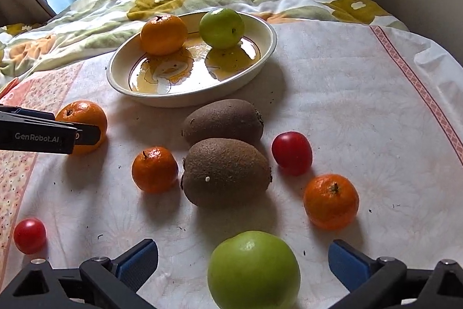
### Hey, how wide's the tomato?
The physical width of the tomato comes out to 30 mm.

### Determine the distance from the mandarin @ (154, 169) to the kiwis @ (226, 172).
The kiwis lies at a distance from the mandarin of about 59 mm.

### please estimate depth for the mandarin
Seen from the camera, the mandarin lies at a depth of 206 mm.

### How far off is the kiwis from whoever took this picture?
Looking through the camera, the kiwis is about 185 mm away.

